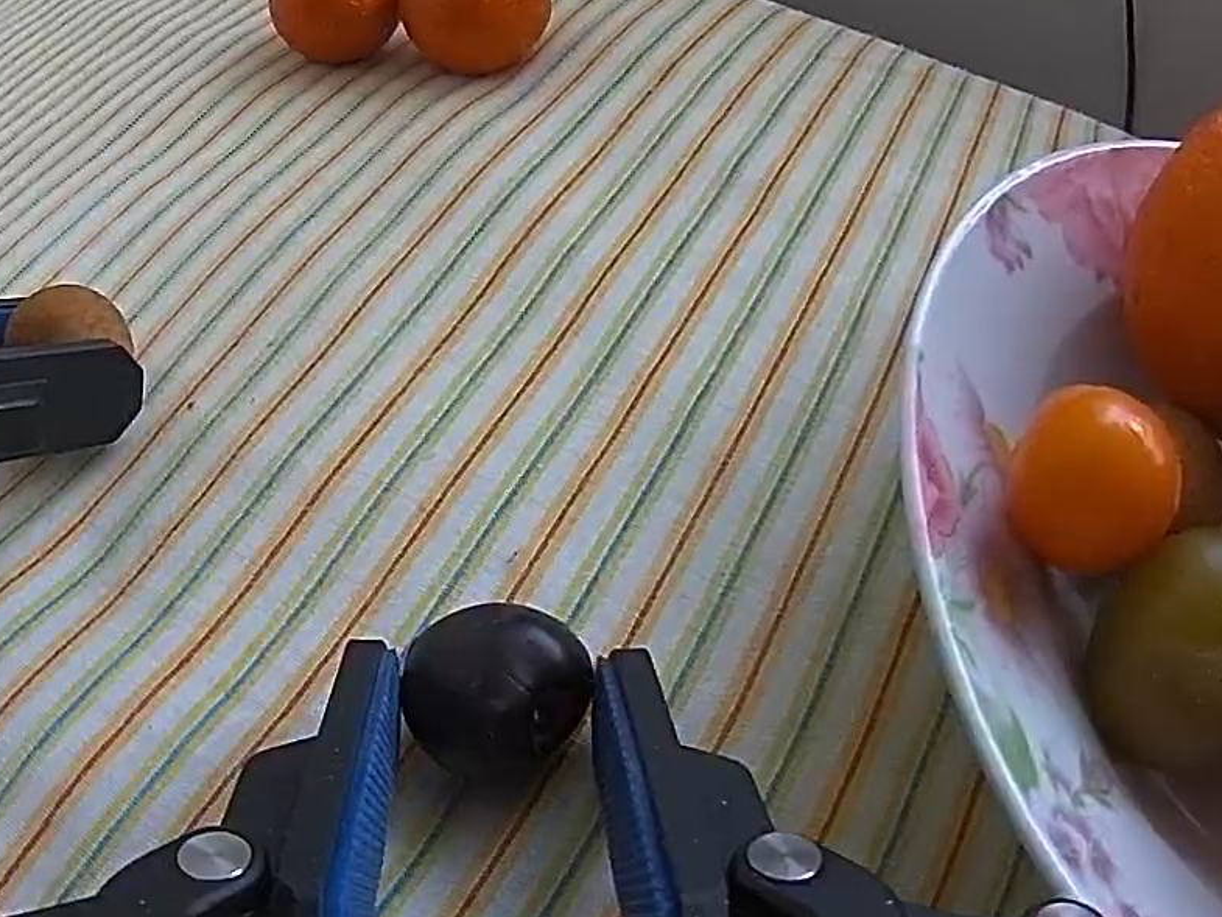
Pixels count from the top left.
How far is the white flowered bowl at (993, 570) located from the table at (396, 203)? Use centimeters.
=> Roughly 14.1 cm.
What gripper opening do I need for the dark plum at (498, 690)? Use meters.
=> Best guess: 0.024 m.
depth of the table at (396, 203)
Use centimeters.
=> The table at (396, 203) sits about 20.1 cm away.
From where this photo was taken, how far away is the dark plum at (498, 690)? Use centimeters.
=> Estimated at 11.3 cm.
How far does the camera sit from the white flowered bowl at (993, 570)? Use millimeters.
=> Estimated at 109 mm.
